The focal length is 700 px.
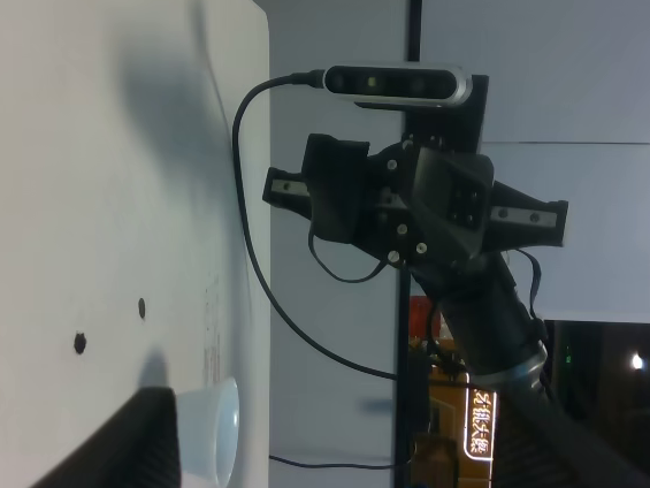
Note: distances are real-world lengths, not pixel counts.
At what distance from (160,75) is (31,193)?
161mm

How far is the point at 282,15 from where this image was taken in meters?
1.106

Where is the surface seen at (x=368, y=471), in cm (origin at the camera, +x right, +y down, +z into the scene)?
(6.7, 35.0, 109.3)

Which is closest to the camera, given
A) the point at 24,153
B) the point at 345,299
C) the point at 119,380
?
the point at 24,153

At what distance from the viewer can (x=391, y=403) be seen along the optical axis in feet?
3.529

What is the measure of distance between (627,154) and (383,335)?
49.8 centimetres

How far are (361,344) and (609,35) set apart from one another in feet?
2.045

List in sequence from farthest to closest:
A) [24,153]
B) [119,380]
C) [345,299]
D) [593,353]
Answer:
1. [593,353]
2. [345,299]
3. [119,380]
4. [24,153]

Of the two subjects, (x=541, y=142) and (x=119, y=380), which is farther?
(x=541, y=142)

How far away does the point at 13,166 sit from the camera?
0.829 feet

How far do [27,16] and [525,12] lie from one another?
39.11 inches

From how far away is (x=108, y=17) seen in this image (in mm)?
336

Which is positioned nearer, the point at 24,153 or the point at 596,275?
the point at 24,153

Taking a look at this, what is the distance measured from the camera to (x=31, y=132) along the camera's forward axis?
265 mm

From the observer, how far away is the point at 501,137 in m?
1.151

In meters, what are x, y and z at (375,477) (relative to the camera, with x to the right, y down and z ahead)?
(0.078, 0.359, 1.094)

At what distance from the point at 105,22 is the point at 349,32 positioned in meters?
0.822

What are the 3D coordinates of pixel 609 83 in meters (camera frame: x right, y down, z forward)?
(0.453, -0.256, 1.129)

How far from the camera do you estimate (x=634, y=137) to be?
114.5 centimetres

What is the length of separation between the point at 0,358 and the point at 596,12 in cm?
109.2

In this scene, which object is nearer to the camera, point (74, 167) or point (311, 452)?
point (74, 167)

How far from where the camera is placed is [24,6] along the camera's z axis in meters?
0.260

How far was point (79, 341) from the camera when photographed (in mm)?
305
